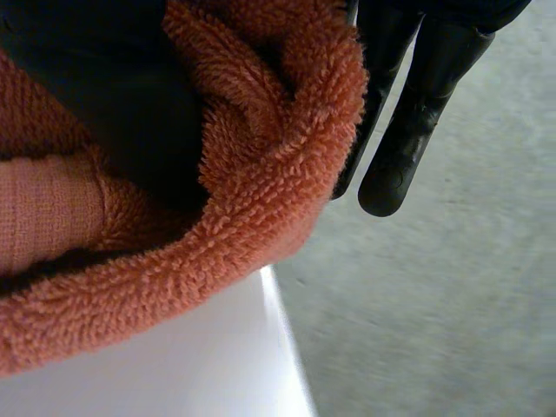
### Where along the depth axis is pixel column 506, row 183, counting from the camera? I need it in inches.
Around 22.5 in

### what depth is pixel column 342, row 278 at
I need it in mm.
Around 582 mm

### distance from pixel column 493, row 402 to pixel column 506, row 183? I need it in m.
Around 0.515 m

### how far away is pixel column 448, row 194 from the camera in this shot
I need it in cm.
Around 56.0 cm

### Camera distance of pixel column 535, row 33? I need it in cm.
Around 49.4 cm

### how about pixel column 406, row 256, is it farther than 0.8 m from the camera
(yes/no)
No

